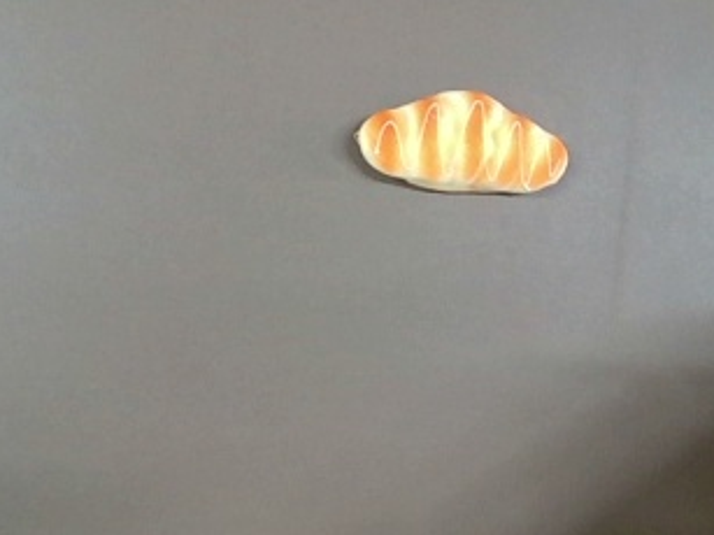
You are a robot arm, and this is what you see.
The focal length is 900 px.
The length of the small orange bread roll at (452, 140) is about 12.9cm.
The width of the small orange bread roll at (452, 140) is 6.2cm.
